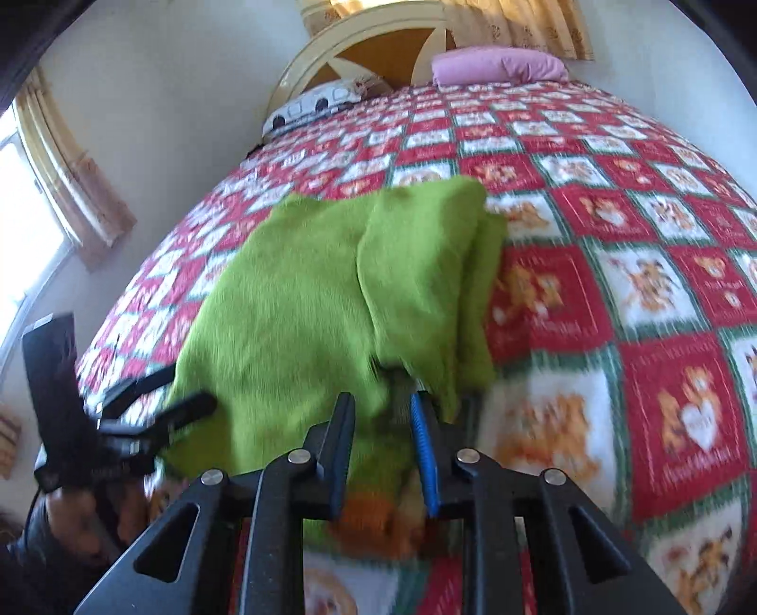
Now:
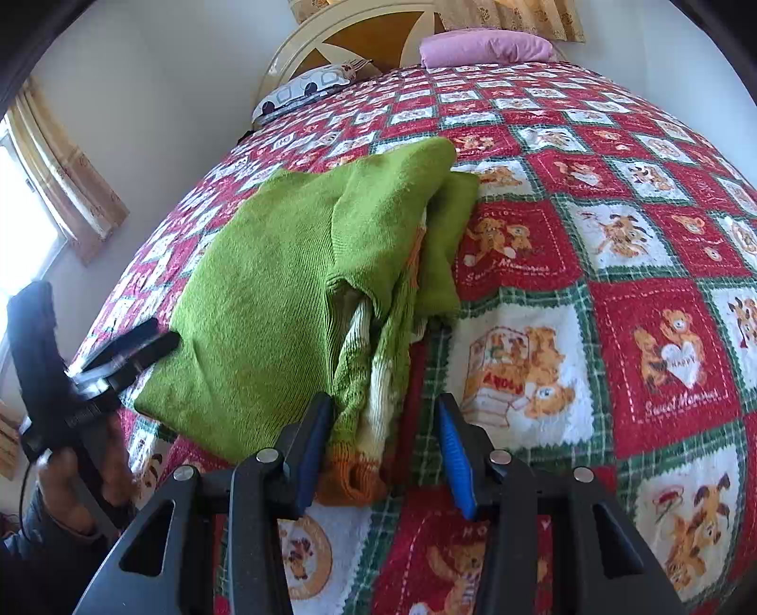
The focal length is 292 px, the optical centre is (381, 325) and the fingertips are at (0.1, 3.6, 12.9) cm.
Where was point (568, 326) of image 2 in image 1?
[597, 394]
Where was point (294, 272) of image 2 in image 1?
[317, 322]
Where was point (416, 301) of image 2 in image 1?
[456, 372]
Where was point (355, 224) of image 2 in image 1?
[386, 273]
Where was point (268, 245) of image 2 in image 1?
[285, 285]
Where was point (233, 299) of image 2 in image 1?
[252, 348]
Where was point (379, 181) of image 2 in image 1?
[407, 223]
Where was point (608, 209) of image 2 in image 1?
[635, 254]
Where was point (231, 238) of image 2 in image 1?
[243, 272]
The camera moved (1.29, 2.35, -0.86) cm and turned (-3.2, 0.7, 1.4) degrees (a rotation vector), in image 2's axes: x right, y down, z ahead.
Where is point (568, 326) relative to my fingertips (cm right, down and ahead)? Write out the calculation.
In image 1: (597, 394)
Lens distortion: too large to triangulate
Depth by eye ≈ 12.0 cm
Right of the camera ≈ 9.0 cm
Down from the camera ≈ 0.0 cm
Offset = (right, down, depth) − fingertips = (9.0, 0.0, 12.0) − (0.1, 3.6, 12.9) = (8.9, -3.6, -0.9) cm
Between the fingers? no
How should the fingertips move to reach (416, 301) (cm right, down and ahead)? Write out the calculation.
In image 1: (456, 372)
Lens distortion: small
With the camera's turn undone = (456, 372) rotated by (3.2, -0.7, -1.4) degrees = (453, 354)
Parallax in y = 354 − 301 = 53 px
Pixels from centre = 354 − 325 = 29 px
Depth = (focal length × move down − pixels from centre × move ahead) / parallax = (292 × 2.35 − 29 × (-0.86)) / 53 = (686.2 − (-24.94)) / 53 = 711.14 / 53 = 13.4 cm
Right of the camera = (x − centre x) × depth / focal length = (416 − 381) × 13.4 / 292 = 1.6 cm
Down from the camera = (y − centre y) × depth / focal length = (301 − 325) × 13.4 / 292 = -1.1 cm
Offset = (right, down, depth) − fingertips = (1.6, -1.1, 13.4) − (0.1, 3.6, 12.9) = (1.5, -4.7, 0.5) cm
Between the fingers? no
